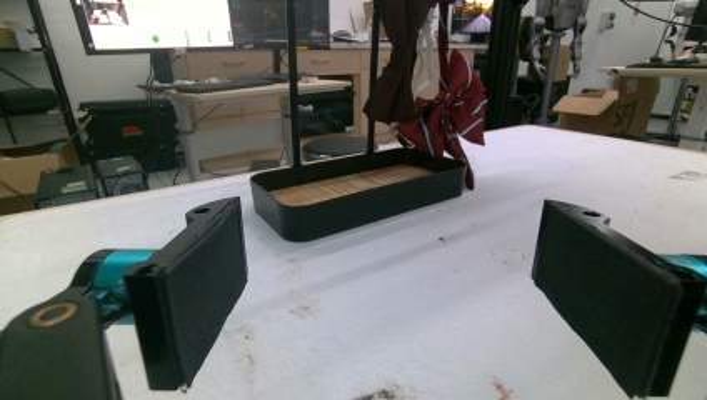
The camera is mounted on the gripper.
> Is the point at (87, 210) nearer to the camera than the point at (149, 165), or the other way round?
The point at (87, 210).
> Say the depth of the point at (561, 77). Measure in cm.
286.6 cm.
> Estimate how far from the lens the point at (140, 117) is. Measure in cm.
234.9 cm.
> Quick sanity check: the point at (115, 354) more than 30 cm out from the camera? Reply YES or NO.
NO.
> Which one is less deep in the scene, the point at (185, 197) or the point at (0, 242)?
The point at (0, 242).
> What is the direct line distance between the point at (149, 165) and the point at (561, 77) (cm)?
319.7 cm.
